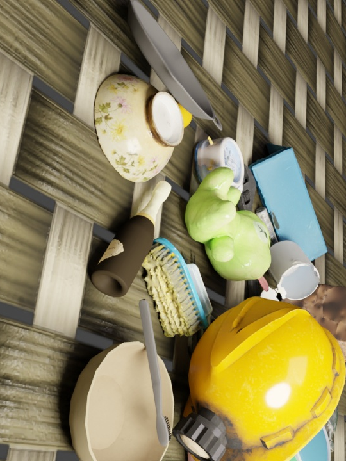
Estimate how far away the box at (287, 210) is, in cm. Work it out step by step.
Edges: (269, 144), (312, 261)
Real size across the line of sight ≈ 24.5 cm
Apparent size = sqrt((312 - 269)^2 + (261 - 144)^2) = 125 px
Focal length ≈ 590 px
Depth = focal length * real size / apparent size = 590 * 24.5 / 125 = 115.6 cm
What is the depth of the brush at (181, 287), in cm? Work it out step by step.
Edges: (156, 238), (192, 335)
Real size across the line of sight ≈ 13.9 cm
Apparent size = sqrt((192 - 156)^2 + (335 - 238)^2) = 103 px
Depth = focal length * real size / apparent size = 590 * 13.9 / 103 = 79.6 cm
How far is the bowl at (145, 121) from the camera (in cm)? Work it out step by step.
Edges: (135, 76), (135, 182)
Real size across the line of sight ≈ 14.0 cm
Apparent size = 182 - 76 = 106 px
Depth = focal length * real size / apparent size = 590 * 14.0 / 106 = 77.9 cm
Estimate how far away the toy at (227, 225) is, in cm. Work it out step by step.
Edges: (200, 181), (266, 289)
Real size across the line of sight ≈ 19.1 cm
Apparent size = sqrt((266 - 200)^2 + (289 - 181)^2) = 127 px
Depth = focal length * real size / apparent size = 590 * 19.1 / 127 = 88.7 cm
